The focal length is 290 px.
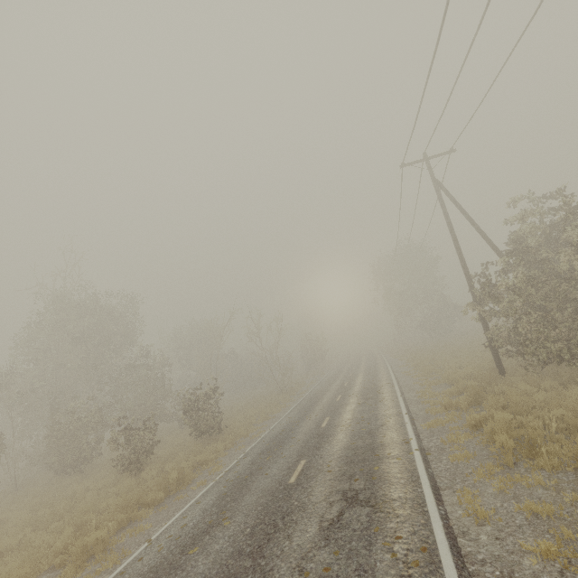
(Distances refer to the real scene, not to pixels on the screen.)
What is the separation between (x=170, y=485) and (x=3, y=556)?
5383 mm

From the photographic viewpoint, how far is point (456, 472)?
23.1 ft

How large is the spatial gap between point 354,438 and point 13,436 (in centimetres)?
2363

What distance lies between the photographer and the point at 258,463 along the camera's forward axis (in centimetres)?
1093

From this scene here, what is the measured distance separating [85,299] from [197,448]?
1608cm

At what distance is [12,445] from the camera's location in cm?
1961

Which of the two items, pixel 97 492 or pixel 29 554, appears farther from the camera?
pixel 97 492

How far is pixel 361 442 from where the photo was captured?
32.9 feet

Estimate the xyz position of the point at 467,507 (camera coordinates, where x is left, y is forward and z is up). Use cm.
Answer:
(-354, 574, -433)

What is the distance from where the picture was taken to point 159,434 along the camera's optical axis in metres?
25.7

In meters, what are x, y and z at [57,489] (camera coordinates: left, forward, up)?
(13.25, 16.53, -11.44)

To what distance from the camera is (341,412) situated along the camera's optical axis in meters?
14.8

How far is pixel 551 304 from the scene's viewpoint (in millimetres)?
10914

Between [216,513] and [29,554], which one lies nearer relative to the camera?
[216,513]

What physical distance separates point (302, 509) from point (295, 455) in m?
3.77

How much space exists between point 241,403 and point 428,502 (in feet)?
85.0

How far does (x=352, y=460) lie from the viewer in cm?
884

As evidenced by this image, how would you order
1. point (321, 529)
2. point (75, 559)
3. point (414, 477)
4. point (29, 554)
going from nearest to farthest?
point (321, 529) → point (414, 477) → point (75, 559) → point (29, 554)

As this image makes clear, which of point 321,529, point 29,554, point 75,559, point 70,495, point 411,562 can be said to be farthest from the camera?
point 70,495

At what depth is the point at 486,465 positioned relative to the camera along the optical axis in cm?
700

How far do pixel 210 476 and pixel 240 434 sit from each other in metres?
5.16
